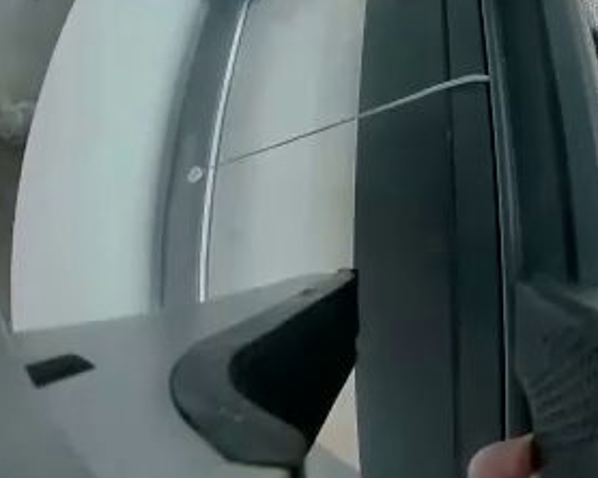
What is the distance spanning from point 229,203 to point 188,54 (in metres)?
0.348

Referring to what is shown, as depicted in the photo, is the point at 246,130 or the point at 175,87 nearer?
the point at 246,130

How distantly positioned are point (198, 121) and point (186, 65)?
0.138 metres

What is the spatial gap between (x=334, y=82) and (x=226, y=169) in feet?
1.069

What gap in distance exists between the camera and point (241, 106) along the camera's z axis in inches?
23.86

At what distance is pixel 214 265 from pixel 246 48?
1.426 ft

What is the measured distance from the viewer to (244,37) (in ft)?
2.072

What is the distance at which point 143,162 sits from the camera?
69.0cm

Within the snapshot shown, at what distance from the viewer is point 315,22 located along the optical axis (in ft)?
1.398

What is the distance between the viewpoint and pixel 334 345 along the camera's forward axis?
11.0 centimetres

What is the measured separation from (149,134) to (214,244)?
0.259 metres

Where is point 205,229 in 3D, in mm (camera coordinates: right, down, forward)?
(-188, -15, 711)

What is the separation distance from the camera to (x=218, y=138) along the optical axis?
0.681 meters

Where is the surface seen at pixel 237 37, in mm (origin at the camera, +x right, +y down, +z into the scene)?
(-163, -417, 649)

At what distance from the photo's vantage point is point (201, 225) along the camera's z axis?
70.8cm

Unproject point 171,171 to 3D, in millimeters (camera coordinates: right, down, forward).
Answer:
(-270, -126, 705)

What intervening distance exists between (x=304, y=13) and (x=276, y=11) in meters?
0.110

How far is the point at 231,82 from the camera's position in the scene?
2.166ft

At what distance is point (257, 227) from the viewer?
54.7 cm
